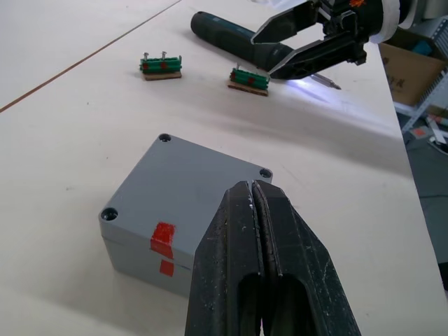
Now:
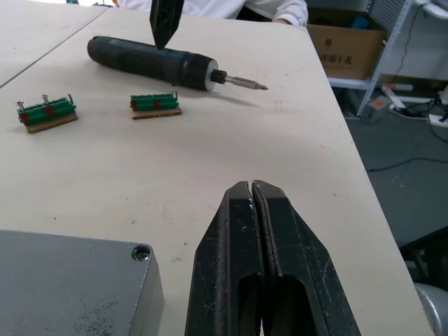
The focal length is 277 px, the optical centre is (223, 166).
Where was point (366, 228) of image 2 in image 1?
[408, 218]
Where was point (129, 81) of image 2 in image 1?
[222, 56]
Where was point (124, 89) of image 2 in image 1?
[218, 62]
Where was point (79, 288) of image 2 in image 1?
[229, 186]
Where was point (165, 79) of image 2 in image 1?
[253, 61]
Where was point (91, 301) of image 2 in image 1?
hidden
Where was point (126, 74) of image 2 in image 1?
[218, 49]
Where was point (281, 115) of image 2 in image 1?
[348, 115]
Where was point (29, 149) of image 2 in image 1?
[145, 92]
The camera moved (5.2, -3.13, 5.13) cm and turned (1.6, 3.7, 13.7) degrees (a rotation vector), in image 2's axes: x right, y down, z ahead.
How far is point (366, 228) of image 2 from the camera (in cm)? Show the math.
In image 1: (408, 218)
Lens distortion: small
Corrected for the turn = (408, 218) rotated by (-1.6, -3.7, -13.7) degrees = (391, 182)
Disparity in y = 182 − 228 = -46 px
Pixels from centre = 182 − 166 = 16 px
Depth = (focal length × move down − pixels from centre × move ahead) / disparity = (277 × (-3.13) − 16 × 5.13) / (-46) = (-867.01 − 82.08) / (-46) = -949.09 / (-46) = 20.6 cm
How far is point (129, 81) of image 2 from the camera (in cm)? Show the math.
In image 1: (222, 56)
Lens distortion: small
Corrected for the turn = (222, 56) rotated by (-1.6, -3.7, -13.7) degrees = (179, 70)
Disparity in x = 179 − 129 = 50 px
Pixels from centre = 179 − 223 = -44 px
Depth = (focal length × move right − pixels from centre × move ahead) / disparity = (277 × 5.2 − (-44) × 5.13) / 50 = (1440.4 − (-225.72)) / 50 = 1666.12 / 50 = 33.3 cm
